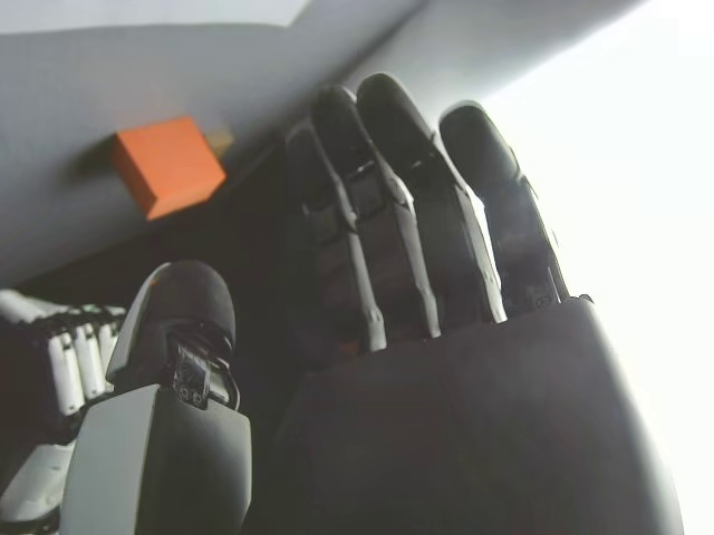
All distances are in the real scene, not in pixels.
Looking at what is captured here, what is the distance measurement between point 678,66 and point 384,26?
238mm

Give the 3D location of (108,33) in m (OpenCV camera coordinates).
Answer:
(-0.129, -0.119, 0.169)

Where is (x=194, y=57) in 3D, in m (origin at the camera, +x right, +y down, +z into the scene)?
(-0.116, -0.141, 0.225)

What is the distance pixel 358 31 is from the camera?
31.3 cm

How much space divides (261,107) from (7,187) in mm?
215

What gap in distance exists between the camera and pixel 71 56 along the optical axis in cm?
17.0

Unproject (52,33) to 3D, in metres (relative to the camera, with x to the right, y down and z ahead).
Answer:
(-0.141, -0.108, 0.151)

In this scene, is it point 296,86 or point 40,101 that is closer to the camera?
point 40,101

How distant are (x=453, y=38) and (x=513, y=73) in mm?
63

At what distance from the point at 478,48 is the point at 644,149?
0.168m

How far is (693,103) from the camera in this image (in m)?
0.275

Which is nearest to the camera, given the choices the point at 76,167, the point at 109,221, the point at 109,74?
the point at 109,74

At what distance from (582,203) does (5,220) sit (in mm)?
526

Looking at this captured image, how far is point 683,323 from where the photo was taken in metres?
0.360

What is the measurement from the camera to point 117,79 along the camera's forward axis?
20.7 cm

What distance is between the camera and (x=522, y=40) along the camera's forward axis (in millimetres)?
306

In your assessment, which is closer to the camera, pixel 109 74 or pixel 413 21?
pixel 109 74

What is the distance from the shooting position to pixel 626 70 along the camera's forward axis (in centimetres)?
28.4

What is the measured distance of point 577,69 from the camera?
0.300 meters

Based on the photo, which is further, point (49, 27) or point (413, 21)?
point (413, 21)

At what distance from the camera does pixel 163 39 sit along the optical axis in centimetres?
19.3

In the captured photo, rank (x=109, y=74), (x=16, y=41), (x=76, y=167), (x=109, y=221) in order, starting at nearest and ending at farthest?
1. (x=16, y=41)
2. (x=109, y=74)
3. (x=76, y=167)
4. (x=109, y=221)

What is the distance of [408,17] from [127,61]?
0.250 m
